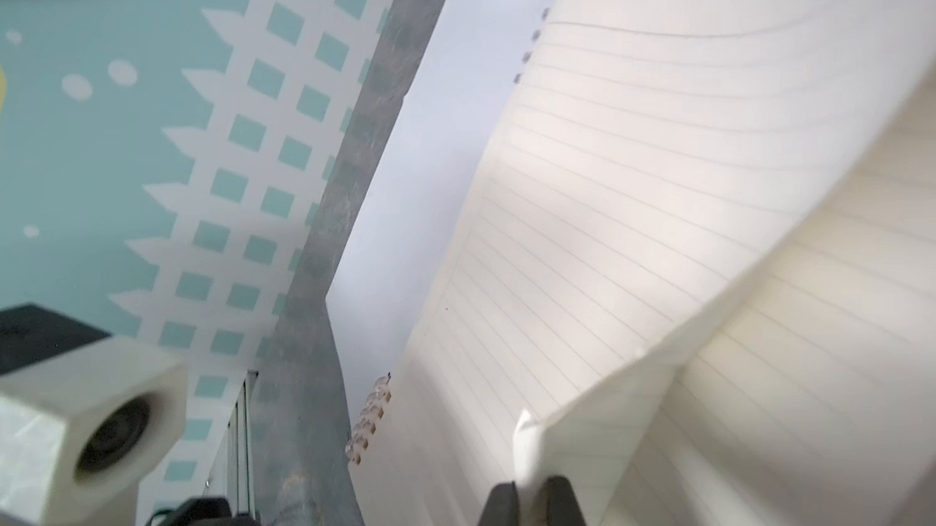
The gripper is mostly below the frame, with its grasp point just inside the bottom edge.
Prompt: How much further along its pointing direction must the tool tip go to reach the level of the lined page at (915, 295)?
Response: 1.0 cm

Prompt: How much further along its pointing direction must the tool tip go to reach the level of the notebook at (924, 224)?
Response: 1.7 cm

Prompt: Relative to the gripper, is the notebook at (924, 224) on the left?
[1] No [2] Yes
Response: [1] No

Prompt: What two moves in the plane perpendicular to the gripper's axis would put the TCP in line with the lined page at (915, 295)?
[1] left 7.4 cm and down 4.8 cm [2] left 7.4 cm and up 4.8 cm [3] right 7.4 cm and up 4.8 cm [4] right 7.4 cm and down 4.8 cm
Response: [3] right 7.4 cm and up 4.8 cm

